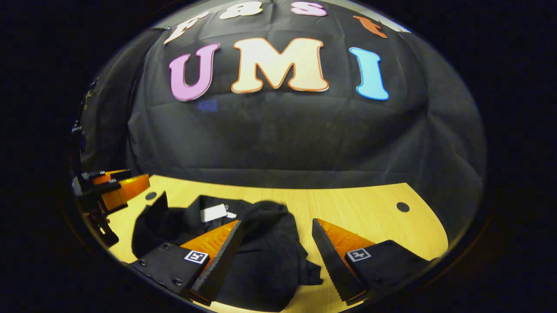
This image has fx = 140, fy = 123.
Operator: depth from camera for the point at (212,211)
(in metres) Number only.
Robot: 0.284
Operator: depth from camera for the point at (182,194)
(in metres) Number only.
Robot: 0.358
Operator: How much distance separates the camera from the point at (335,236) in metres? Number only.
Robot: 0.096
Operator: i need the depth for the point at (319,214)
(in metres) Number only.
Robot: 0.301
